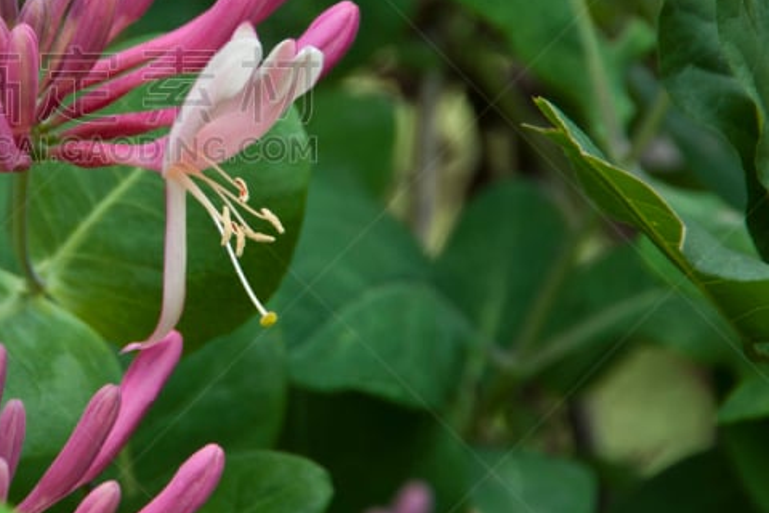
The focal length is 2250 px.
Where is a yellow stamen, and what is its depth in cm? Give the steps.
Location: (233, 223)
Endpoints: (204, 173), (277, 319)
Span in the image = sqrt((277 - 204)**2 + (319 - 173)**2) = 163 px
True span ~ 2.0 cm
Distance from the camera = focal length * true span / span in the image = 2250 * 2.0 / 163 = 27.6 cm
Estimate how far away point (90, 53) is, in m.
0.27
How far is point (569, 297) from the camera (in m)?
0.40
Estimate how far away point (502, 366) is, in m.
0.38
